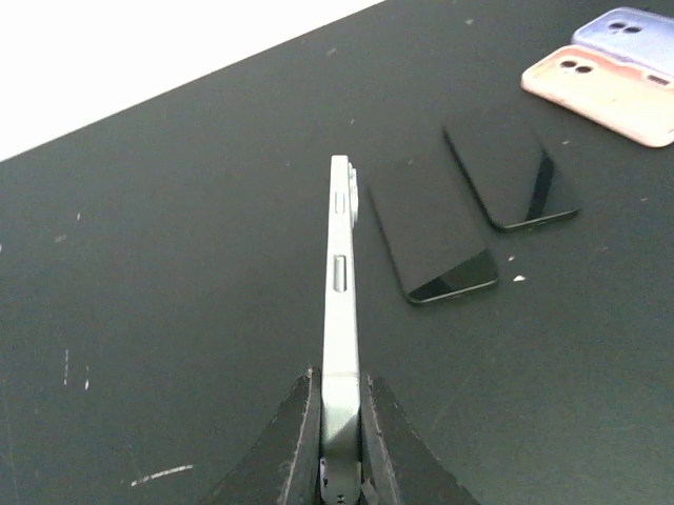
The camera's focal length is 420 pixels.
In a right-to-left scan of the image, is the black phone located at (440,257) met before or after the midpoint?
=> before
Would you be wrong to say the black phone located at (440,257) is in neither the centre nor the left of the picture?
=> no
